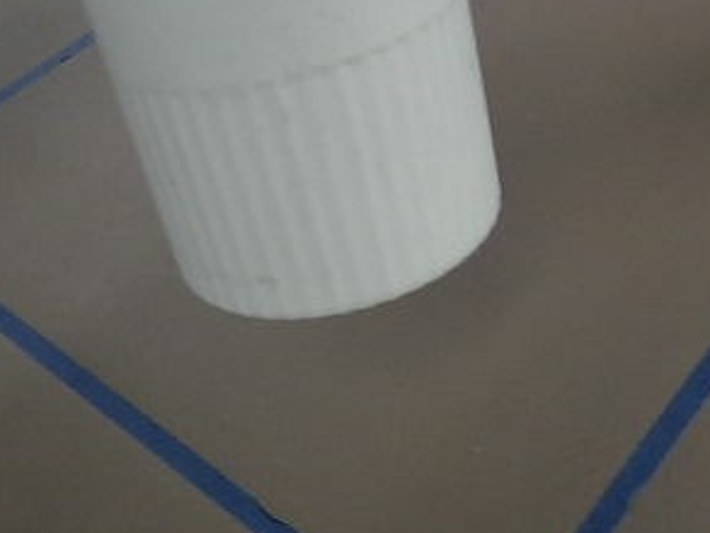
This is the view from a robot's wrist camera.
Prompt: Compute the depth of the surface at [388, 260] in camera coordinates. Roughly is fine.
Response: ~10 inches

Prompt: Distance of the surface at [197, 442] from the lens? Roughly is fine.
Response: ~17 inches

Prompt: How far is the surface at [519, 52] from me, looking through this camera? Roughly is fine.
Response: ~22 inches

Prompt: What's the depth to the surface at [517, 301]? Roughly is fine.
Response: ~18 inches

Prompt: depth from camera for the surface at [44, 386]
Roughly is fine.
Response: ~18 inches

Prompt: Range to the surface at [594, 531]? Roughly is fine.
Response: ~15 inches

